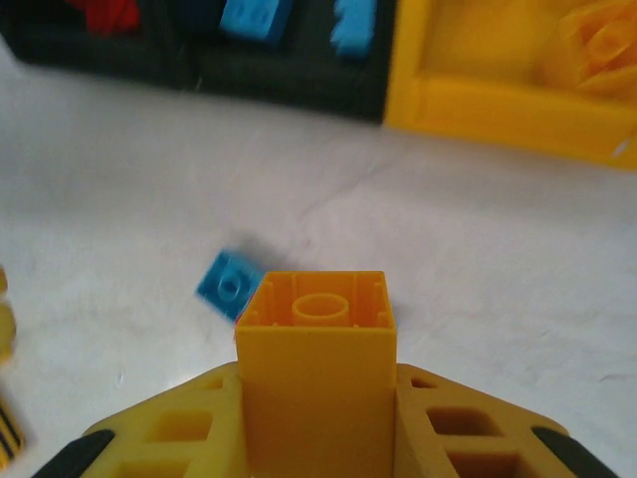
Input: Of the surface at column 580, row 245 and the surface at column 124, row 324, which one is farther from the camera?
Output: That would be the surface at column 124, row 324.
Input: Estimate depth: the surface at column 45, row 165. (Unit: mm)
Output: It's 282 millimeters away.
Input: Which one is farther, camera-wise: the surface at column 89, row 352 or the yellow-orange brick @ column 317, row 339?
Output: The surface at column 89, row 352 is deeper.
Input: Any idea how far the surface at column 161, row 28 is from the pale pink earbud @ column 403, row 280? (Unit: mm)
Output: The camera can't see the pale pink earbud from here.
